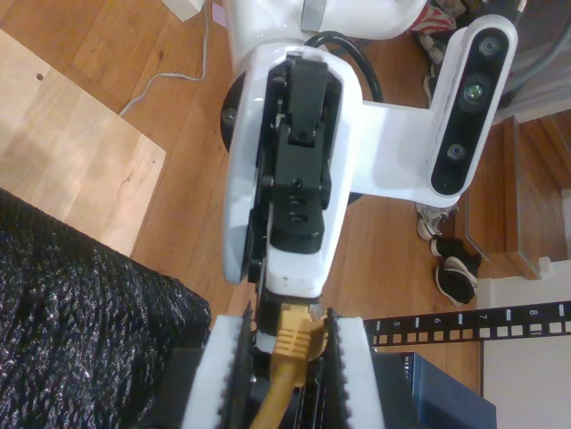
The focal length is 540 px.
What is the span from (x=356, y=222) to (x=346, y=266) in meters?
0.237

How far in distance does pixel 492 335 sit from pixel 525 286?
312.6 centimetres

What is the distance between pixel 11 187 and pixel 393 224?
2342mm

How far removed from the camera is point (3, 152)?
55.1cm

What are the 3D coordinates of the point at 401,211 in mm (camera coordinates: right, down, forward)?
(570, -6, 2847)

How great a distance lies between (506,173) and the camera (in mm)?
3481

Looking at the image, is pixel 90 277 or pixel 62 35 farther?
pixel 62 35

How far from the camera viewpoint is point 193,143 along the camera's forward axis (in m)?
1.812

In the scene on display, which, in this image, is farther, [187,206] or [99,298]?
[187,206]

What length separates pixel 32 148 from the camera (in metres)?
0.576

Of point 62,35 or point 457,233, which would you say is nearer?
point 62,35

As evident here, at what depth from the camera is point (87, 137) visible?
633 millimetres

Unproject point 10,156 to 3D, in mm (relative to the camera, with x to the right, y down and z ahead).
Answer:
(-286, -56, 556)

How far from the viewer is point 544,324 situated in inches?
18.83

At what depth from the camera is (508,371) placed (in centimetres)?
299.8

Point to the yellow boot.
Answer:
(294,343)

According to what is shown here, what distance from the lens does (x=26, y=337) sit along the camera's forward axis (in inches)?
17.50

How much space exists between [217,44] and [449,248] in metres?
1.769
